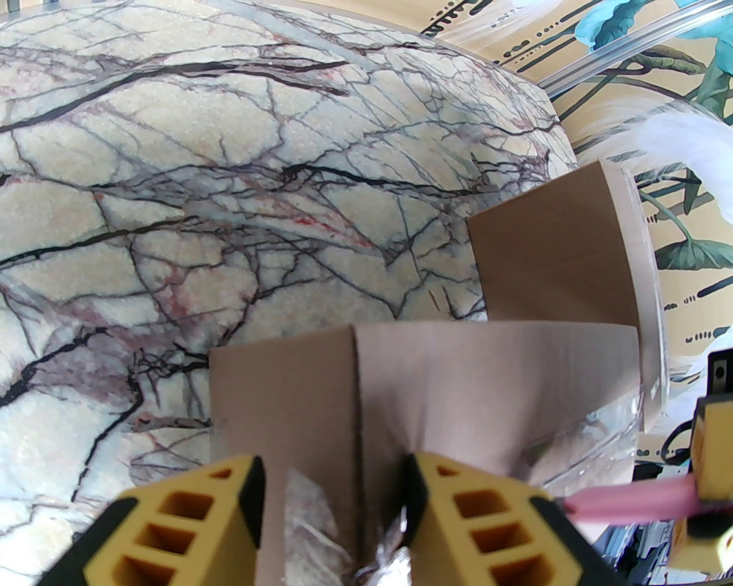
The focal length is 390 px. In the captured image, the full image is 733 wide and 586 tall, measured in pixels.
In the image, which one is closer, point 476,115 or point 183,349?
point 183,349

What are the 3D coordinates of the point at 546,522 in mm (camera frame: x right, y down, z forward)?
(39, 44, 50)

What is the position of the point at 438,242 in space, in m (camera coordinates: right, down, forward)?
(0.097, -0.036, 0.342)

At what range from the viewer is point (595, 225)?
24.3 cm

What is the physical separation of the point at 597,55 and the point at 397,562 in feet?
2.926

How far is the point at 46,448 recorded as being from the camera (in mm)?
154

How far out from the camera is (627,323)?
0.218 m

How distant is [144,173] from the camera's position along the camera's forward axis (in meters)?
0.220

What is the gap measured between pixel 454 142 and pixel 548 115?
397mm

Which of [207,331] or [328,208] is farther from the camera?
[328,208]

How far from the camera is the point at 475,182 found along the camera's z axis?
0.397 meters

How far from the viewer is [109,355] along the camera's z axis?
0.622 feet

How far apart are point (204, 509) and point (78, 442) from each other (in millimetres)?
159

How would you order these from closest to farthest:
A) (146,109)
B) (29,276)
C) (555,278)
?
1. (29,276)
2. (146,109)
3. (555,278)

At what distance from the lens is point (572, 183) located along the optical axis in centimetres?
26.0

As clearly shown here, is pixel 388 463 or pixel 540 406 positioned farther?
pixel 540 406

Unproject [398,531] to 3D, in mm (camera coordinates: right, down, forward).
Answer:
(17, 63, 79)

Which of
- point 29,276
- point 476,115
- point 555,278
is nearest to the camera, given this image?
point 29,276

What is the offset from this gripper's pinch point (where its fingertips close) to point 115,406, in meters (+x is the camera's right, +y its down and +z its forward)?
(-0.120, 0.026, 0.093)

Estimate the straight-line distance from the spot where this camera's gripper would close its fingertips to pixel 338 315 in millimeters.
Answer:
182

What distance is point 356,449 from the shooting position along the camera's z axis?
0.079 meters

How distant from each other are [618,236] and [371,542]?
0.276 meters

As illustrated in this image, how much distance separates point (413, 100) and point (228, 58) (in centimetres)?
20.3

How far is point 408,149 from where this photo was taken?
350 millimetres

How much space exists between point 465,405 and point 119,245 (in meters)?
0.205

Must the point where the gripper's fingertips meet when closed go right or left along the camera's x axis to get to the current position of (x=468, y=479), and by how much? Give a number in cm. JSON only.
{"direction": "right", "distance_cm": 3.5}

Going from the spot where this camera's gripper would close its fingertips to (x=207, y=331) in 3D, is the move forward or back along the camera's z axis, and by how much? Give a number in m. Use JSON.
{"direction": "forward", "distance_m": 0.131}
